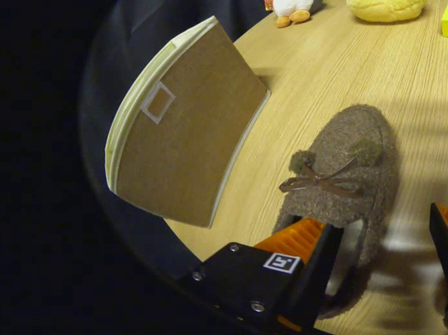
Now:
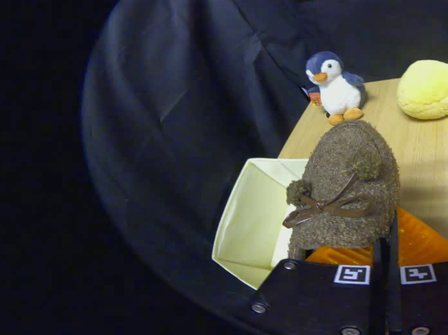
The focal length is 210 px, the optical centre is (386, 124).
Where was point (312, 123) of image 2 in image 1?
[259, 32]
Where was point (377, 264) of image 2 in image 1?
on the gripper
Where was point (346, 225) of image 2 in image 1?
on the gripper
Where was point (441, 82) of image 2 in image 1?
out of view
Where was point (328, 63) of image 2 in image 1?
out of view
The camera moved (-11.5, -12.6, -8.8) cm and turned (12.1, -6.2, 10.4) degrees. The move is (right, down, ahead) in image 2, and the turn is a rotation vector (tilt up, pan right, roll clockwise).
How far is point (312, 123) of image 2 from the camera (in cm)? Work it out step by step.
In image 1: (259, 32)
Lens distortion: too large to triangulate
Depth by eye ≈ 65.3 cm
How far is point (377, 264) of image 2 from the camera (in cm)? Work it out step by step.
In image 1: it moves with the camera, so can't triangulate
Depth by eye ≈ 7.5 cm
